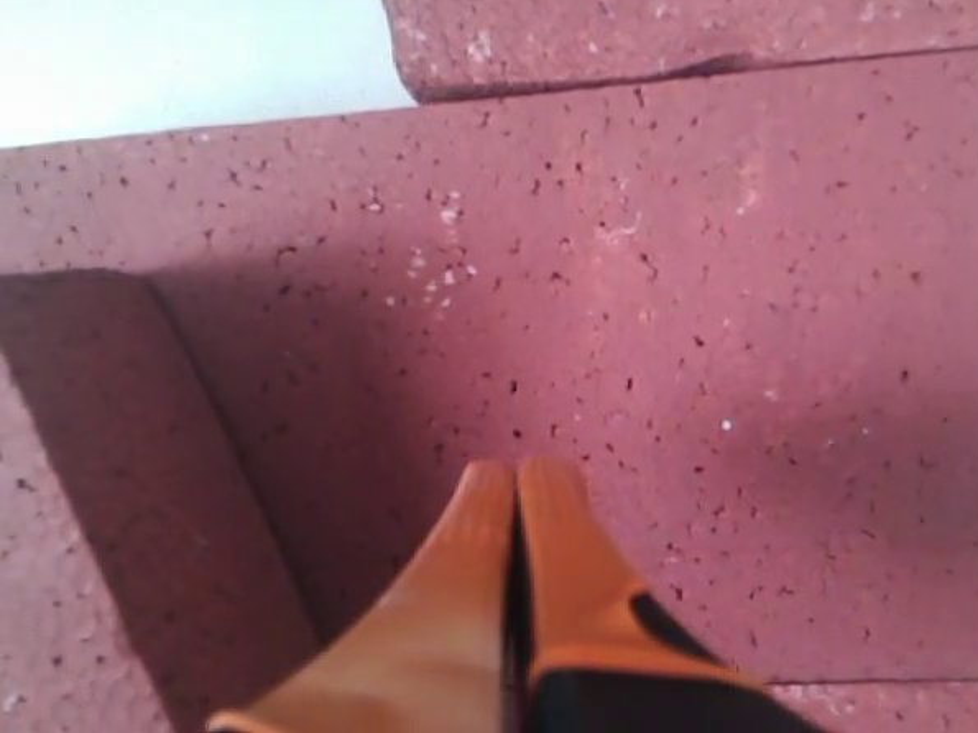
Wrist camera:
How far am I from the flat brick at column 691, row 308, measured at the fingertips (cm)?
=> 6.0 centimeters.
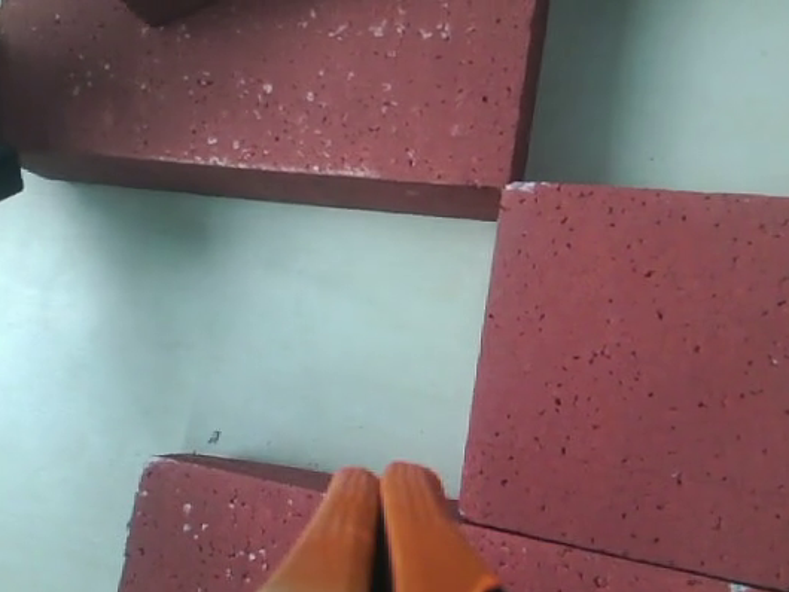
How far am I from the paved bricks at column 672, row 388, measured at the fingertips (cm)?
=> 14.7 centimeters.
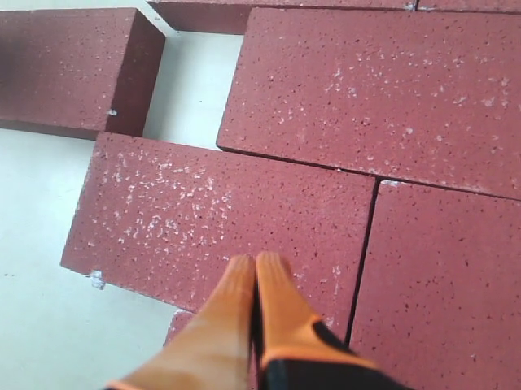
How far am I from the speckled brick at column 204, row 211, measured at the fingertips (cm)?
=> 18.8 centimeters.
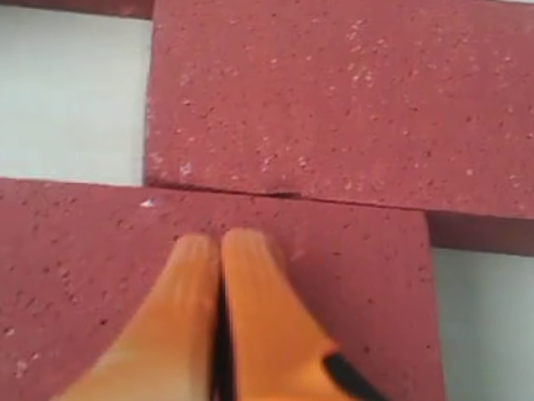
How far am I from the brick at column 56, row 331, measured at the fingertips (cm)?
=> 17.7 centimeters.
